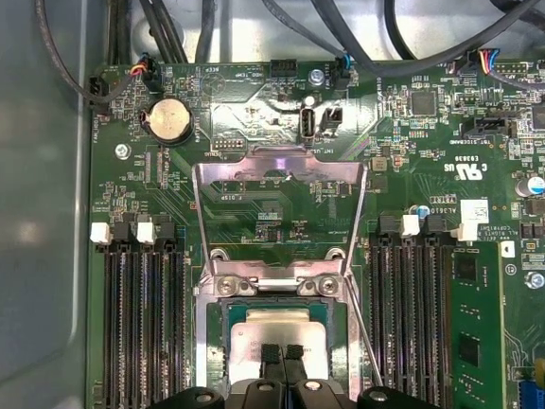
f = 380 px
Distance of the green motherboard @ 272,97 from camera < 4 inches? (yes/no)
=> No
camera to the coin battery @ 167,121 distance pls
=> Approximately 7.0 inches
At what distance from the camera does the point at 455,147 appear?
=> Approximately 7.2 inches
